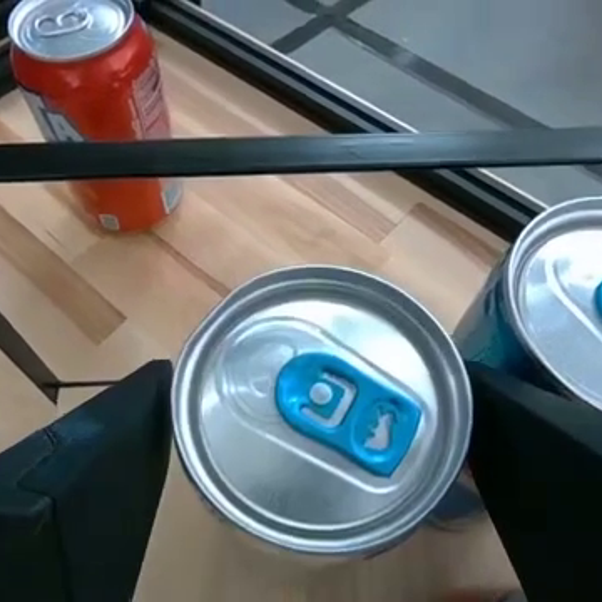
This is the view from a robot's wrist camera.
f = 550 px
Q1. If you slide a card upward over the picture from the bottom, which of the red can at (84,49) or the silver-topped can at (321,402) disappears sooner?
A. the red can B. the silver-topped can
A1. B. the silver-topped can

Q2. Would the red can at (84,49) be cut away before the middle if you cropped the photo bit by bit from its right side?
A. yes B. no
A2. B. no

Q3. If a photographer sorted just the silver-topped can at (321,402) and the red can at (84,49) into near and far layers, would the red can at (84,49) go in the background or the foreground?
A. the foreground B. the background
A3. B. the background

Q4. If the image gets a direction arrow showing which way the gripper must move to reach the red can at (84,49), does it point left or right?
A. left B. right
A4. A. left

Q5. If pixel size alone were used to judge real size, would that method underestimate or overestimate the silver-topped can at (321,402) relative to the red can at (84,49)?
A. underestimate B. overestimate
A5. B. overestimate

